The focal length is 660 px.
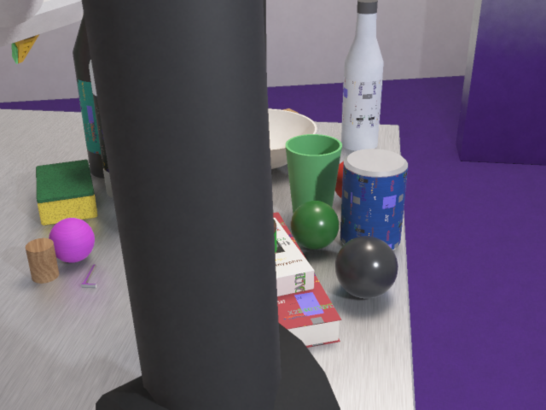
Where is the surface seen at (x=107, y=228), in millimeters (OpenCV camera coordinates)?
(-217, 31, 857)

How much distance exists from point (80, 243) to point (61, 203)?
12.2 cm

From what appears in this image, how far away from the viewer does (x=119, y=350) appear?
2.111 ft

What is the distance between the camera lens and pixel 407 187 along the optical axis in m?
2.398

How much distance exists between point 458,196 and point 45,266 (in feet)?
6.015

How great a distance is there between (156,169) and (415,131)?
267.6 cm

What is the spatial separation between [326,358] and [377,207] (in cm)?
20.4

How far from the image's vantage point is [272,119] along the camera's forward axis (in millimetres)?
1097

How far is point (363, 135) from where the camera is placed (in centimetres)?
106.2

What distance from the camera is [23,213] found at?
894mm

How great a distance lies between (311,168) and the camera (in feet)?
2.682

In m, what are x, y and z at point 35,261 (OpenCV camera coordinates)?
(-0.267, 0.064, 0.732)

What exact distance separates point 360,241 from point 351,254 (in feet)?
0.059

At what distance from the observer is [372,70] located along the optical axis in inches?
39.95

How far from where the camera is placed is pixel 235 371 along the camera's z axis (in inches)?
13.83

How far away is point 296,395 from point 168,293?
4.58 inches

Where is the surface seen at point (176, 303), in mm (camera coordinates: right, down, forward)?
(-48, 49, 328)

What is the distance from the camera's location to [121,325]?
67.8 cm
